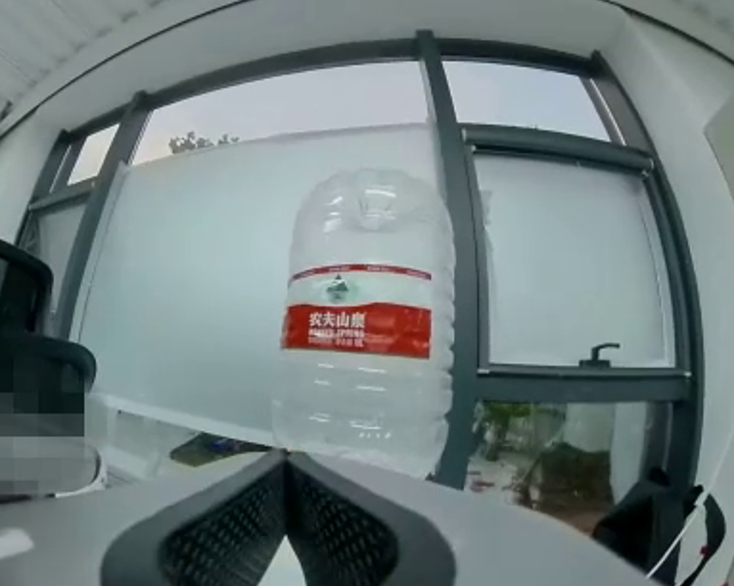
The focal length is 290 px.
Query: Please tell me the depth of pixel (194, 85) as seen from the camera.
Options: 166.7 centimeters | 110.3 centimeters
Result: 110.3 centimeters
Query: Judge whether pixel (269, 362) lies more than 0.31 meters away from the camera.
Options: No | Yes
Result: Yes
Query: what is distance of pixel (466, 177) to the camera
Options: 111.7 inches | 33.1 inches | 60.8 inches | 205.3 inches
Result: 33.1 inches
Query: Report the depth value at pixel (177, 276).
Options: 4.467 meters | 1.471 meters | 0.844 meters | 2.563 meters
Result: 0.844 meters
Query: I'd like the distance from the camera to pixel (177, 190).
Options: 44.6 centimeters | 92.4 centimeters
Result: 92.4 centimeters
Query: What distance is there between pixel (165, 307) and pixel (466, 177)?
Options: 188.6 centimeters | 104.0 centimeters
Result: 104.0 centimeters
